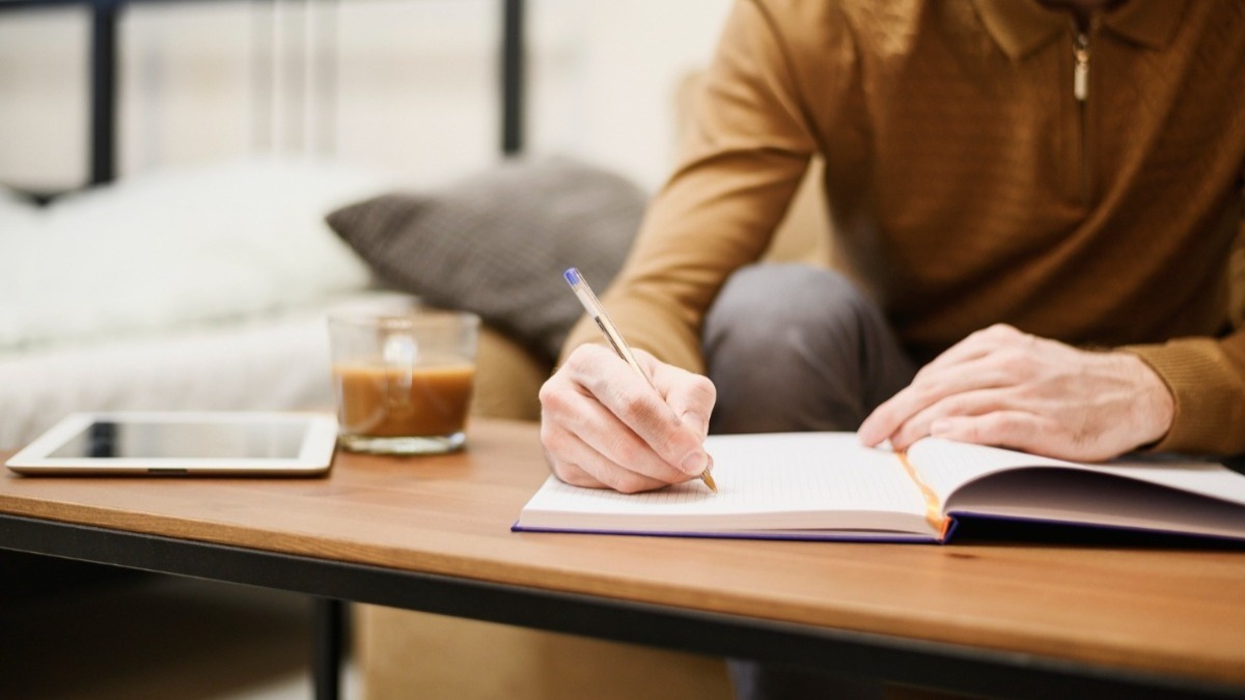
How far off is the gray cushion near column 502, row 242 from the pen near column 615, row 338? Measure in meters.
It comes to 0.746 metres.
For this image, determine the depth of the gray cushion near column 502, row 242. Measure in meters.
Roughly 1.654 metres.
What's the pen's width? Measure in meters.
0.007 metres wide.
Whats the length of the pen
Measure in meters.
My estimate is 0.144 metres.
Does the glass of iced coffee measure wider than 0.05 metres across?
yes
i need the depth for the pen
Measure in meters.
Somewhere near 0.923 metres.
